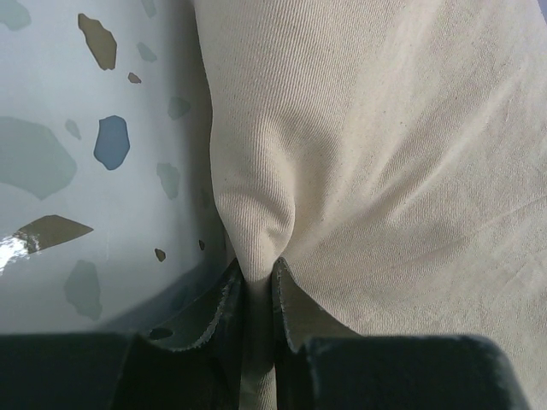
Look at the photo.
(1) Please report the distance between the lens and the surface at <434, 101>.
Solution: About 6.6 in
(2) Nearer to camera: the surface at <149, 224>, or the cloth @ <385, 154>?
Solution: The surface at <149, 224>
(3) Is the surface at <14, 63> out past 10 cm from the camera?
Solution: No
